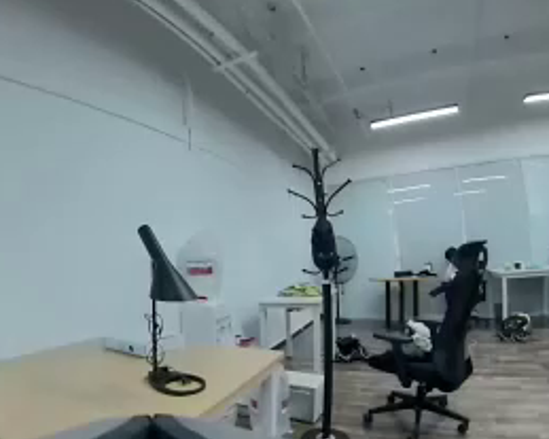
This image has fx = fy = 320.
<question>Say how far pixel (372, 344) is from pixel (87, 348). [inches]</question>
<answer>Around 138.5 in, point to point.</answer>
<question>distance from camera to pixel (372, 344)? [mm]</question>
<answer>About 3921 mm.</answer>
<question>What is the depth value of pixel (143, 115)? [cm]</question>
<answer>212.8 cm or so.</answer>
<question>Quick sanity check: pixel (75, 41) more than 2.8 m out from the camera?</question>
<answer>No</answer>
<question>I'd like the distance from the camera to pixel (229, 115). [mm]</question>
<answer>The depth is 3449 mm.</answer>
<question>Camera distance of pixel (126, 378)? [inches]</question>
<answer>Pixel (126, 378) sits about 35.4 in away.</answer>
